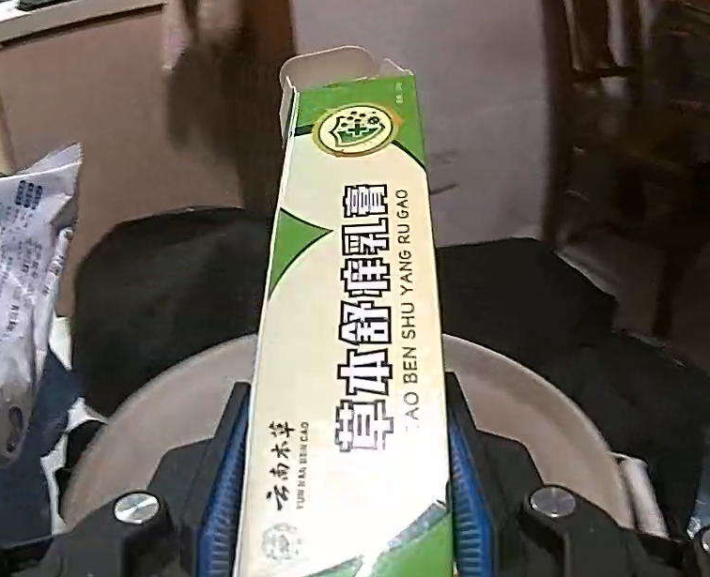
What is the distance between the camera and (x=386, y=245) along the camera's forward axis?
124mm

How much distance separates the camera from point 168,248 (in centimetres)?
97.2

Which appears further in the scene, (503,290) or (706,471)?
(503,290)

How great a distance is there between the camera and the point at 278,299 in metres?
0.118

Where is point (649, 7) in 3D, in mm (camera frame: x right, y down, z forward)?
(824, -769, 1302)

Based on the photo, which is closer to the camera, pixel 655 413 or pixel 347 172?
pixel 347 172

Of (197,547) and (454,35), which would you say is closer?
(197,547)

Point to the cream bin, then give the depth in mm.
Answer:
[567,419], 254 mm

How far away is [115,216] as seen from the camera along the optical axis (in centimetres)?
121.8

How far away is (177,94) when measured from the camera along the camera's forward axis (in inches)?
46.07

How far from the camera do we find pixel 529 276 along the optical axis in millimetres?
1107

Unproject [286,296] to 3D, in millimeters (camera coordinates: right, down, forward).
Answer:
(-14, 2, 118)

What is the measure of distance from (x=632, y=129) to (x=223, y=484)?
1.399 metres

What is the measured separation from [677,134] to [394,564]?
1.415 meters

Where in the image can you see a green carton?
(351, 391)

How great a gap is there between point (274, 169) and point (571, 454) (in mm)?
965

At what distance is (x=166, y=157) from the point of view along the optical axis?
4.009 ft

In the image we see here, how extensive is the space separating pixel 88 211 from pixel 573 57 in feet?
3.924

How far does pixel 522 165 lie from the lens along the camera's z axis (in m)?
1.369
